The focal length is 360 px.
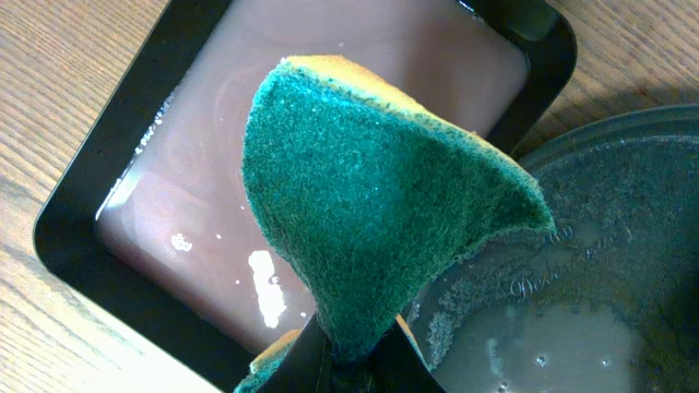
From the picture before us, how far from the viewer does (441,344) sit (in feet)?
0.773

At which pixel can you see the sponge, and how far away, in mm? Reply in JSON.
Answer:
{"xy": [371, 197], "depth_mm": 66}

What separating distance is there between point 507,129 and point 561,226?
0.074 m

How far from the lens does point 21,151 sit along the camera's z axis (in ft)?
0.771

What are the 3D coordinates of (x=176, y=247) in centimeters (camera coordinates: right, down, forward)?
(-11.7, 3.3, 23.4)

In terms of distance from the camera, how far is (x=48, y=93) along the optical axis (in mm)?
229

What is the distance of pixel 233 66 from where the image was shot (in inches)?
8.61

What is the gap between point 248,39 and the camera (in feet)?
0.711

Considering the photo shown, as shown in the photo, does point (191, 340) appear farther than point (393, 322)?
Yes

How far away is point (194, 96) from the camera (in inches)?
8.72

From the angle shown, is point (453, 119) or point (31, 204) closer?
point (453, 119)

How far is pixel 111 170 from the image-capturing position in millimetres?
219

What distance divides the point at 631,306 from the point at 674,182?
0.082 metres

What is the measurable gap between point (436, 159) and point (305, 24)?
0.605ft

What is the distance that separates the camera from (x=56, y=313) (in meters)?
0.249

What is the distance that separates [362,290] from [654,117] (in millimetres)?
235

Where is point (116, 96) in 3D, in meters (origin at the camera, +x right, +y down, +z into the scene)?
(-0.125, -0.053, 0.186)

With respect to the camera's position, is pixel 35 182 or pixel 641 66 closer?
pixel 641 66
